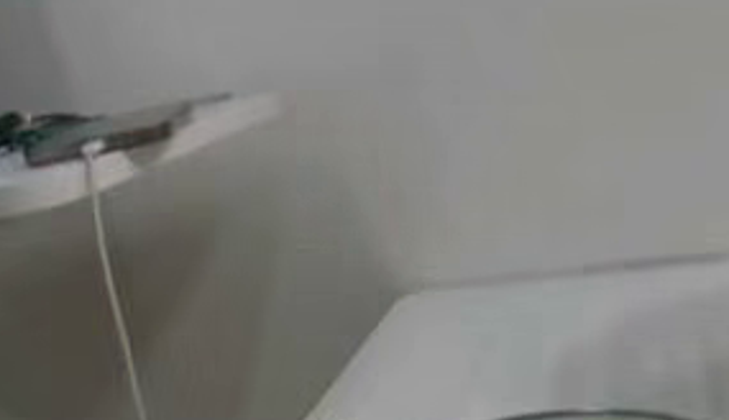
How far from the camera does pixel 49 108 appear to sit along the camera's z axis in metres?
0.906

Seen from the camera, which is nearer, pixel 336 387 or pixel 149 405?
pixel 336 387

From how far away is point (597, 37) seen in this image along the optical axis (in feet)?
2.321

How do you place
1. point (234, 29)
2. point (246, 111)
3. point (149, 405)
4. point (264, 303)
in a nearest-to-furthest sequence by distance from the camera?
point (246, 111), point (234, 29), point (264, 303), point (149, 405)

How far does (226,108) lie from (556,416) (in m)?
0.350

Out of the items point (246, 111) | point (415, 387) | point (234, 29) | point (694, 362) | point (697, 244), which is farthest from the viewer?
point (234, 29)

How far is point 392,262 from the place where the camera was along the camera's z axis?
0.826 m

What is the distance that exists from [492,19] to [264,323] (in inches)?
15.32

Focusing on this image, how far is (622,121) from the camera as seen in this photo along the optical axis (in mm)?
719

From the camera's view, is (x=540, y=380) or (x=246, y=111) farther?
(x=246, y=111)

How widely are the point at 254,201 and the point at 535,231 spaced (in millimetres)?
282

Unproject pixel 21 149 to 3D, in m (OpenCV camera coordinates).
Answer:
(-0.232, -0.040, 0.607)

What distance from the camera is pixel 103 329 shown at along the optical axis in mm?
954

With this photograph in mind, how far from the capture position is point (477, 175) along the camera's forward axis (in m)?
0.776

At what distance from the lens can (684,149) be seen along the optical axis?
0.708m

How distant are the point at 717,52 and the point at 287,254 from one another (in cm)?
44.9

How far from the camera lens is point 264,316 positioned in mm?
888

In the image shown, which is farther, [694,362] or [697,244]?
[697,244]

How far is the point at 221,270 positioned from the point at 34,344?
0.258 metres

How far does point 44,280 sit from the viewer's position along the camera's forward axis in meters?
0.960

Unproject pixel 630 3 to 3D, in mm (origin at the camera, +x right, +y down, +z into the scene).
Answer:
(224, -173, 692)

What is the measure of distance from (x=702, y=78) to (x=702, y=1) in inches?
2.48

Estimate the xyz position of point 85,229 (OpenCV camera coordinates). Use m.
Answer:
(-0.290, 0.021, 0.927)
